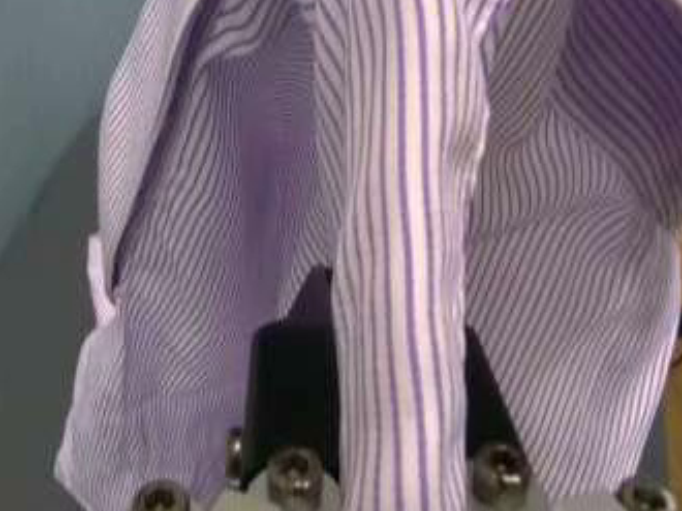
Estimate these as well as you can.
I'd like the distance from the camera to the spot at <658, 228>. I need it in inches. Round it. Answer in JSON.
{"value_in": 7}

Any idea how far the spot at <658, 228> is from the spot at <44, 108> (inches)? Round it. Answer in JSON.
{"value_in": 26}

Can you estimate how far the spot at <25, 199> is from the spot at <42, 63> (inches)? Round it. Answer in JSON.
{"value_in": 4}

